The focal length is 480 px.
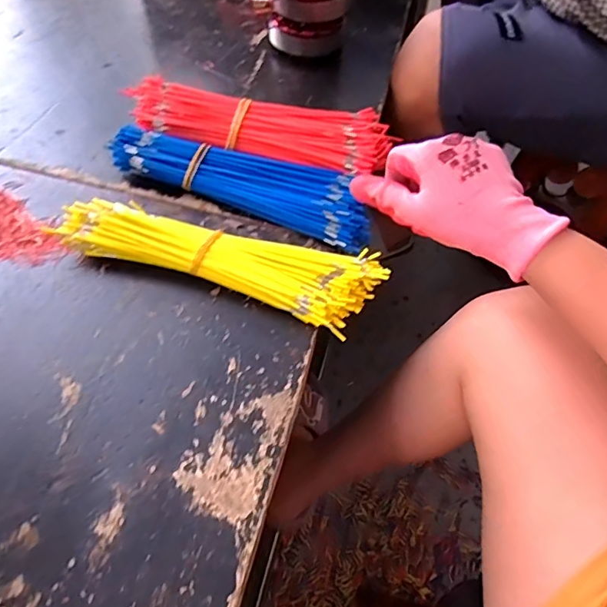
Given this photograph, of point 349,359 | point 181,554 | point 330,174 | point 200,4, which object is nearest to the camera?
point 181,554

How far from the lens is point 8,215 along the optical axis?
0.445 m

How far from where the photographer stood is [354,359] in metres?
1.017

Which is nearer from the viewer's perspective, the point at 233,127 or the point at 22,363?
the point at 22,363

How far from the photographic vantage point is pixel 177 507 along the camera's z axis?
1.042 ft

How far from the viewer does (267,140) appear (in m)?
0.477

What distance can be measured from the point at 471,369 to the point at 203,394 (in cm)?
23.7

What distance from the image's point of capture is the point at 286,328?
393 mm

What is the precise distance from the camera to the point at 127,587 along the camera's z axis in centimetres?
29.2

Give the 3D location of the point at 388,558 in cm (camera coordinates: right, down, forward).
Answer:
(14.4, 43.4, 79.6)

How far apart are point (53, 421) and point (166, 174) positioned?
0.235 metres

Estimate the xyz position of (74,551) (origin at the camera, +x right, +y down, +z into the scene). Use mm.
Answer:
(-144, 157, 304)

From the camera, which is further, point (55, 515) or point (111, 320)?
point (111, 320)

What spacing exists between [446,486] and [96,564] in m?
0.694

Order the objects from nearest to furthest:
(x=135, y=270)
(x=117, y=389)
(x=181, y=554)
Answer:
(x=181, y=554) → (x=117, y=389) → (x=135, y=270)

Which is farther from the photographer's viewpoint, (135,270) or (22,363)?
(135,270)

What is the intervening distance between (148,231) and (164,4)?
40.8 centimetres

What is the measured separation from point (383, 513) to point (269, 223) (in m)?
0.614

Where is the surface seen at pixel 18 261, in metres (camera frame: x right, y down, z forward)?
(-0.241, -0.035, 0.422)

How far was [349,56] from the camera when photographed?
2.027ft

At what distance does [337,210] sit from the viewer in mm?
440

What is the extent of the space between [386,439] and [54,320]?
0.334m

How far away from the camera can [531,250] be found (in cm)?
32.0
